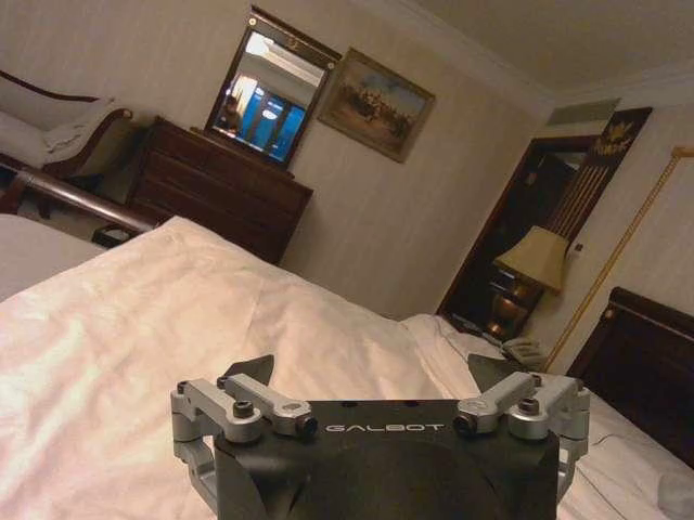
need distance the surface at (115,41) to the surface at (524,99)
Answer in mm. 3160 mm
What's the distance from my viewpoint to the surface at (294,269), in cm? 363.7 cm
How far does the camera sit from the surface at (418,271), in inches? 149.4 in
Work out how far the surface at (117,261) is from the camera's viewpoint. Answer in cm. 107.3 cm
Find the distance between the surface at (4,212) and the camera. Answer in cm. 141.9 cm
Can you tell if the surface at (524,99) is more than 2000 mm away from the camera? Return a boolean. true
